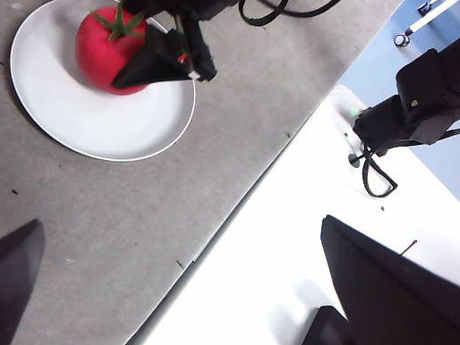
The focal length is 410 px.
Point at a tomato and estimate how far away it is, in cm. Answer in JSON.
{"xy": [110, 36], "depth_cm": 35.9}
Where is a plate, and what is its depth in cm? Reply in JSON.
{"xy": [106, 126], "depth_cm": 40.0}
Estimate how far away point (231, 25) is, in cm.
54.4
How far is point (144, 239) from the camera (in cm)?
37.5
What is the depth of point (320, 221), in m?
0.48
